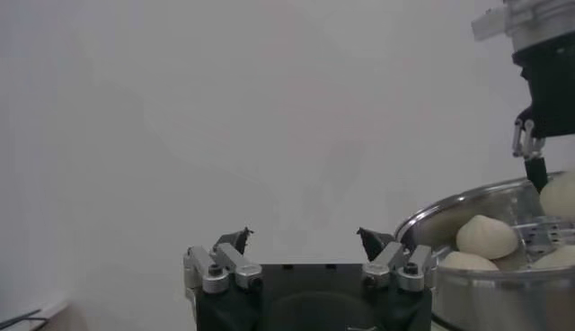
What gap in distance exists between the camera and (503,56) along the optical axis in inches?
25.20

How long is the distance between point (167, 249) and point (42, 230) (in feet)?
0.880

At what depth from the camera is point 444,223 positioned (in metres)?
0.454

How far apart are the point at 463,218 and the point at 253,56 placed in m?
0.495

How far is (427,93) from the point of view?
638 mm

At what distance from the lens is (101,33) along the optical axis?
1.995 feet

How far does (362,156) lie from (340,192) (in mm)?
91

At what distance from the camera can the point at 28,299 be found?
0.634m

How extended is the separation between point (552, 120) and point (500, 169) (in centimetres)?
35.8

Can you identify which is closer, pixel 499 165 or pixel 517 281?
pixel 517 281

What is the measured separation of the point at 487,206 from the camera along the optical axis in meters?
0.451

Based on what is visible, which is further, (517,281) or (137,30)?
(137,30)

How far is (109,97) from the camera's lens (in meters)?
0.618

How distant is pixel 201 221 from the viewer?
642 mm

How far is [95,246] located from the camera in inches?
25.04

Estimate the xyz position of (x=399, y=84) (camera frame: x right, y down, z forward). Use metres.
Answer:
(0.238, -0.176, 0.636)

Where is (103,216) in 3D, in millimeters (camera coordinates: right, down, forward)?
(-400, 107, 633)

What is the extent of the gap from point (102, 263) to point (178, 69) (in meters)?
0.451

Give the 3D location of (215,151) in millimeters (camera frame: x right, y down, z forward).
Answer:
(-158, -32, 633)

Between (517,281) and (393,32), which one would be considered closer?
(517,281)

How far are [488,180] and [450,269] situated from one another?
1.586ft
